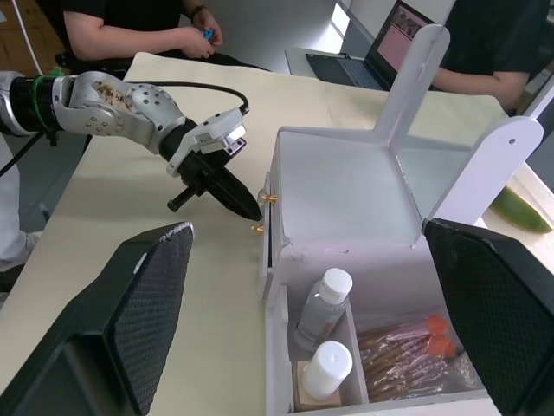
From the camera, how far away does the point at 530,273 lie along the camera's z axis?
0.066 meters

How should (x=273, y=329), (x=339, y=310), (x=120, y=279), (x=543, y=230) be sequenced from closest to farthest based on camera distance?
(x=120, y=279)
(x=339, y=310)
(x=273, y=329)
(x=543, y=230)

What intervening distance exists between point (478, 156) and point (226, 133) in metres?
0.218

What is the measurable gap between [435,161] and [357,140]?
3.64 inches

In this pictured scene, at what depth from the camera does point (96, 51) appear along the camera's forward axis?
0.871 metres

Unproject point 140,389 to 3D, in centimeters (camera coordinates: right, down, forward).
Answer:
(-2.6, 3.6, 6.5)

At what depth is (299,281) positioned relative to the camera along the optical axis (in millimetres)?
308

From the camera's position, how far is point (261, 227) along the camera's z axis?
0.385m

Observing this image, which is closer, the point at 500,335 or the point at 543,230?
the point at 500,335

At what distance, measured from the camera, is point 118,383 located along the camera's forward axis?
61mm

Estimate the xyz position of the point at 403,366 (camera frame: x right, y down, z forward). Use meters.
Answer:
(0.112, 0.141, 0.296)

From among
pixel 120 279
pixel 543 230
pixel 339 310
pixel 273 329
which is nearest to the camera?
pixel 120 279

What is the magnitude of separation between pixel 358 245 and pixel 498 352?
0.214m

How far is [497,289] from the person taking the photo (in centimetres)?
7.0

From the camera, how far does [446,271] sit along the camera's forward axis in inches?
3.60

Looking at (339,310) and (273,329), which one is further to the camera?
(273,329)

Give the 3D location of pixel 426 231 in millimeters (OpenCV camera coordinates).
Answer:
(47, 8, 105)

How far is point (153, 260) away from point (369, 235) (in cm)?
24.3

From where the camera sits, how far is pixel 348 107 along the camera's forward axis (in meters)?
0.705

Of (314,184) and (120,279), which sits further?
(314,184)

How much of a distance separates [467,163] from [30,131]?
40.6 centimetres

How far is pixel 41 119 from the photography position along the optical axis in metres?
0.339
